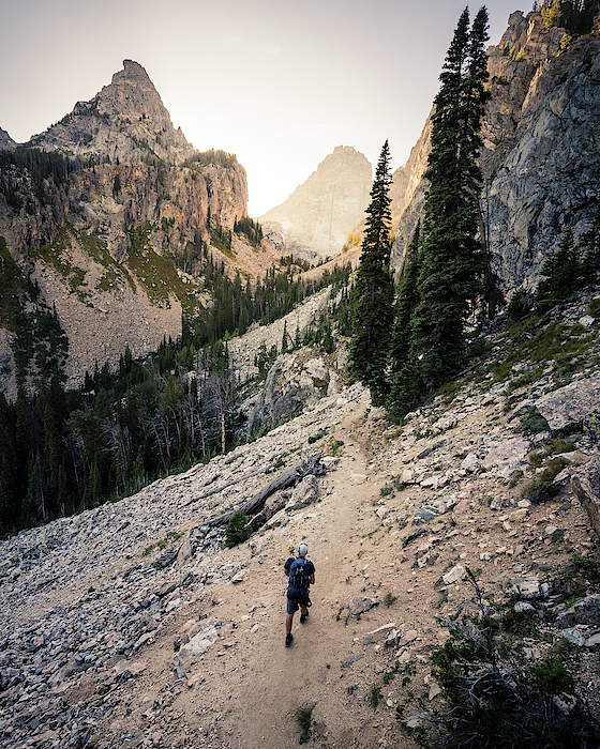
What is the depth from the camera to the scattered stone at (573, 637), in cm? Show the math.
Edge pixels: (562, 630), (585, 642)
Actual span across the view: about 30.9 cm
Span in the image = sqrt((585 - 562)^2 + (642 - 630)^2) = 26 px
Focal length: about 320 px
Depth = focal length * actual span / span in the image = 320 * 30.9 / 26 = 380.3 cm
